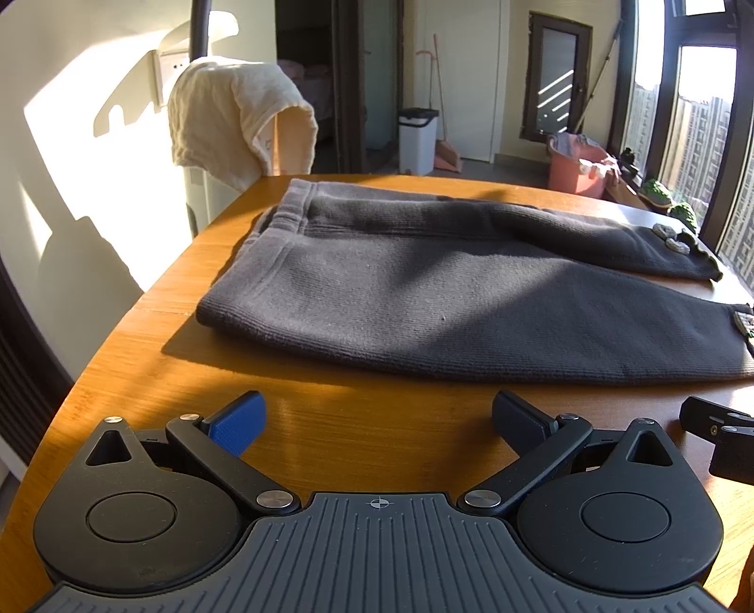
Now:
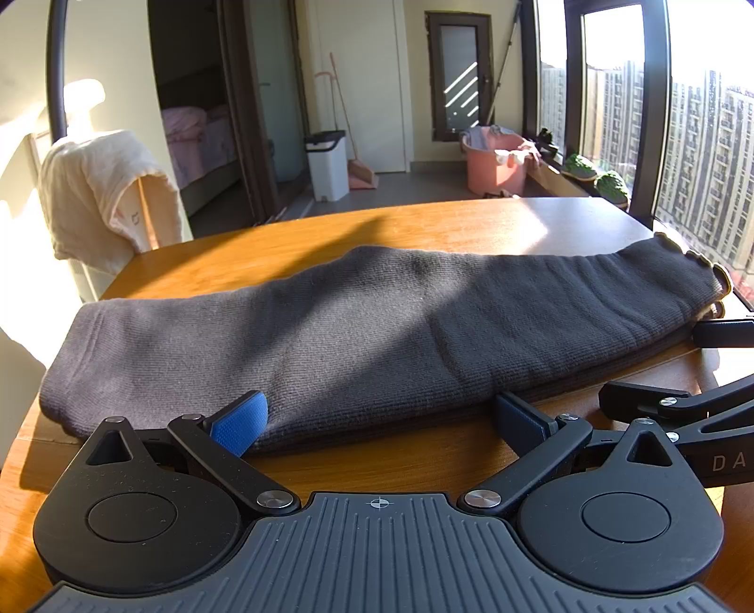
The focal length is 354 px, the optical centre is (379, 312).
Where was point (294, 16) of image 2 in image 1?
out of view
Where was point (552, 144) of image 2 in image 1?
[633, 165]
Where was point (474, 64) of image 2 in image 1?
[570, 71]
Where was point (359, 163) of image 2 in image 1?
[446, 145]
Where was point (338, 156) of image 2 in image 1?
[429, 134]
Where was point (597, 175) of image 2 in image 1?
[671, 204]
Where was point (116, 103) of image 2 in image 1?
[241, 39]
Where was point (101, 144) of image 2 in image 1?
[253, 70]
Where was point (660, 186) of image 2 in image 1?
[726, 231]
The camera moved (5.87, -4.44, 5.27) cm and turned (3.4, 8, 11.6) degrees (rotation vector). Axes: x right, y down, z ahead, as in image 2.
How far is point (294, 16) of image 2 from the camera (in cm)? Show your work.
In image 1: out of view, so can't triangulate
Depth by eye ≈ 173.2 cm
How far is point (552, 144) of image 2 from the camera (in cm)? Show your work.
In image 1: (633, 165)
Lens distortion: too large to triangulate
Depth by eye ≈ 185.5 cm
